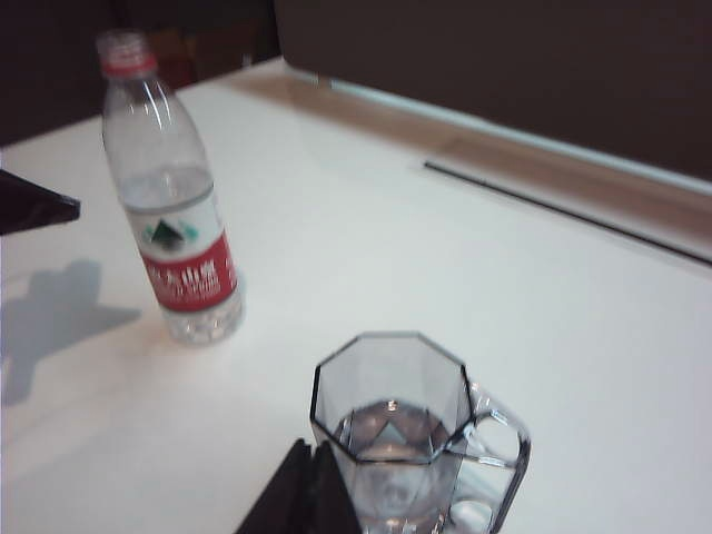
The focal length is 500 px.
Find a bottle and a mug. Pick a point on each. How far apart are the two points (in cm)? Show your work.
Bottle: pixel (157, 160), depth ~ 32.5 cm
Mug: pixel (398, 411), depth ~ 31.2 cm
Offset in the image plane ~ 21.9 cm
Depth offset = 32.5 - 31.2 = 1.3 cm
Straight-line distance = sqrt(offset in the image plane**2 + depth offset**2) = sqrt(21.9**2 + 1.3**2) = 21.9 cm
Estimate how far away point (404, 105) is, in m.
0.821
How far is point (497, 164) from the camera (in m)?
0.661
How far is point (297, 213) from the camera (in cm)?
58.1
